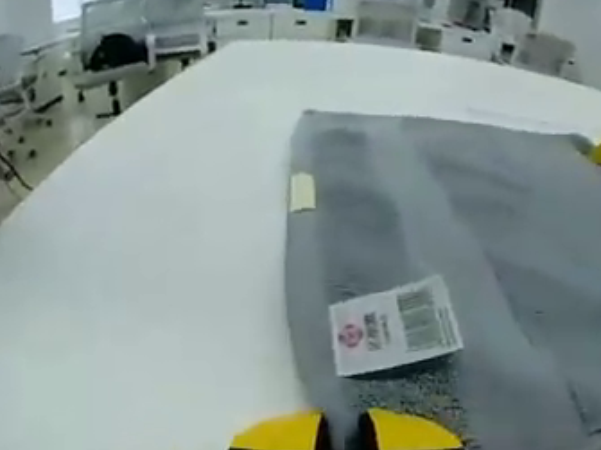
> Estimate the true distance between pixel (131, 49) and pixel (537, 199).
2.457 m
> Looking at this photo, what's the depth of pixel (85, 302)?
0.168 m
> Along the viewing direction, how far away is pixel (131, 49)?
2.049 m
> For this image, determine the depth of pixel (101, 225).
0.223 m
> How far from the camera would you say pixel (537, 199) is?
0.236 m
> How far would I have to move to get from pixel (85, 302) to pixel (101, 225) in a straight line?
0.070 m
